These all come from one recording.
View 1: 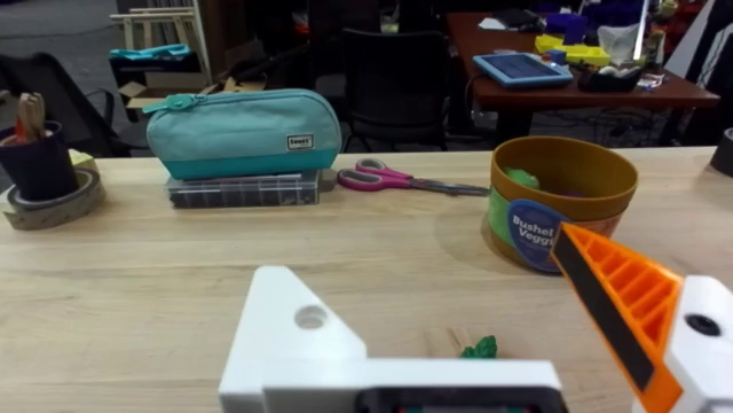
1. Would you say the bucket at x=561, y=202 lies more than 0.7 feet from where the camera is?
yep
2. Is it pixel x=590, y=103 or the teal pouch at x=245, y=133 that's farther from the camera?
pixel x=590, y=103
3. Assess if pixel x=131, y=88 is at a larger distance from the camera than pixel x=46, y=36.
nope
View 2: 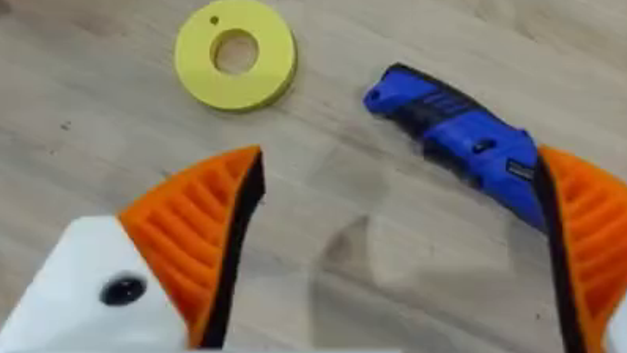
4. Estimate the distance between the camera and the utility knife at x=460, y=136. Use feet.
1.3 feet
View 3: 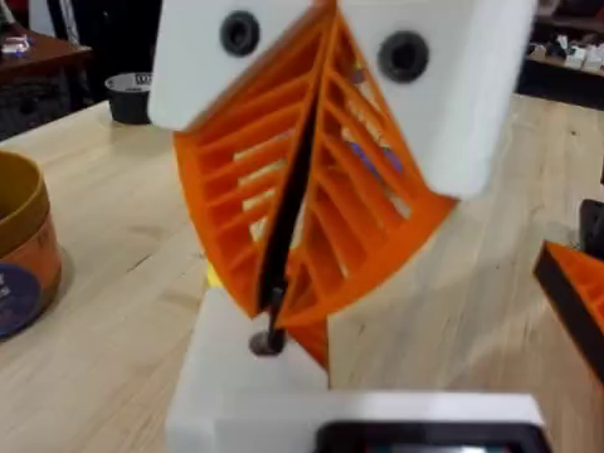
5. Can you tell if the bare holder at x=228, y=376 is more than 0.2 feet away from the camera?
yep
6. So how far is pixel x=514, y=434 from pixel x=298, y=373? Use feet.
0.2 feet
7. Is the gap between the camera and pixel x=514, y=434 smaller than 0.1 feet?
nope
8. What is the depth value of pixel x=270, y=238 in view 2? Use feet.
1.4 feet
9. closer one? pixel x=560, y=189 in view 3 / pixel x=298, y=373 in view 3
pixel x=298, y=373 in view 3
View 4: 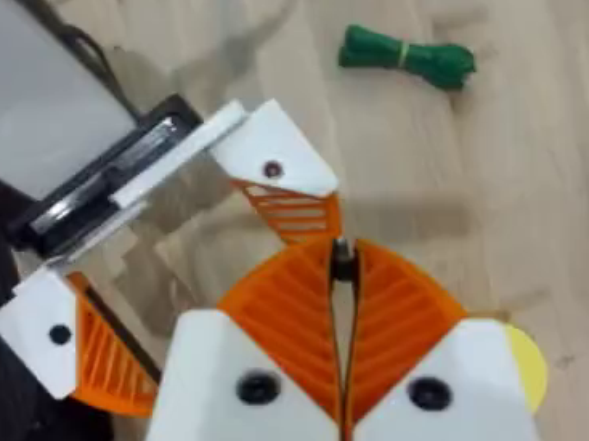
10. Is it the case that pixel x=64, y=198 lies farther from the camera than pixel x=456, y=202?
nope
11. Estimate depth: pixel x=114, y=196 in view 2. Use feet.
1.5 feet
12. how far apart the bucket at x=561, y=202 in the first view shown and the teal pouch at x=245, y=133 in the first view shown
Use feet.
1.2 feet
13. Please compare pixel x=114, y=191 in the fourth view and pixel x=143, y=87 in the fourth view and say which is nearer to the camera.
pixel x=114, y=191 in the fourth view
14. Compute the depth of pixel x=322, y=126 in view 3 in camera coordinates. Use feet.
0.4 feet
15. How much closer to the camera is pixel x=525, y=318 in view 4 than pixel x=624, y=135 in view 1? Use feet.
8.3 feet
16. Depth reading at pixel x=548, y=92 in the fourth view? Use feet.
1.5 feet
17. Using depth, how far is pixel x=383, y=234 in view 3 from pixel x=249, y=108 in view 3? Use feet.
0.2 feet
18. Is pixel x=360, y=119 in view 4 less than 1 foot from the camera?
nope
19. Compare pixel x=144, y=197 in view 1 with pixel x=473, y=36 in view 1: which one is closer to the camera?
pixel x=144, y=197 in view 1
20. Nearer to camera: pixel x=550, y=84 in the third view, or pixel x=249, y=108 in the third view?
pixel x=249, y=108 in the third view
